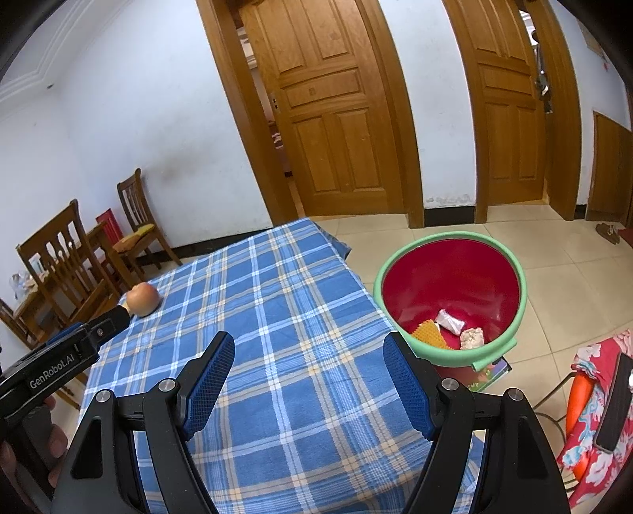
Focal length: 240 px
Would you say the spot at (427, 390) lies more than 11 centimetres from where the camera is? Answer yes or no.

No.

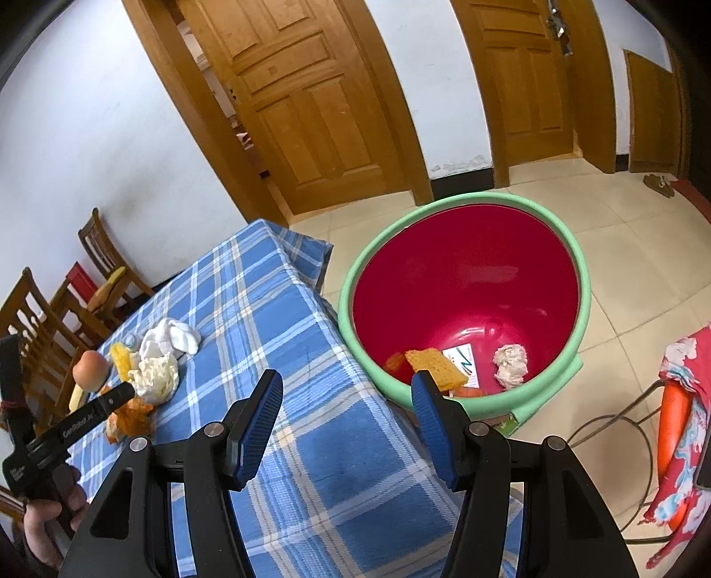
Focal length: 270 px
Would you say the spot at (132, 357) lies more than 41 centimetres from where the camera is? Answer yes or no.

No.

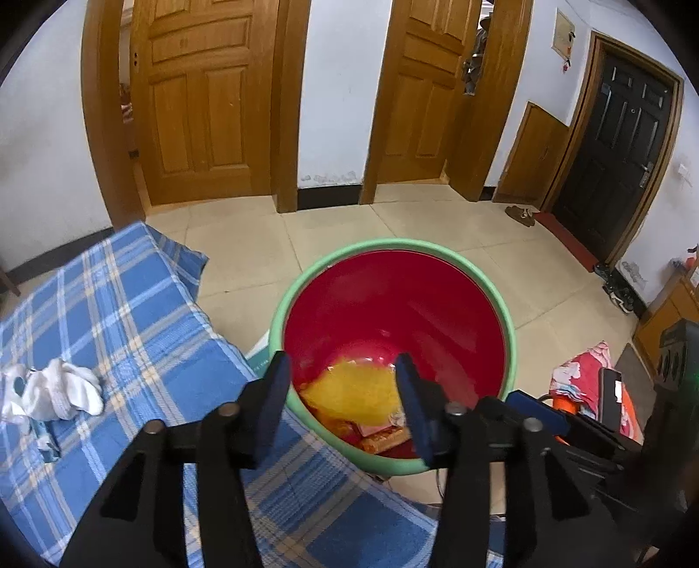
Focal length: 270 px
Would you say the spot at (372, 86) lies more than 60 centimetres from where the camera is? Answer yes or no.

Yes.

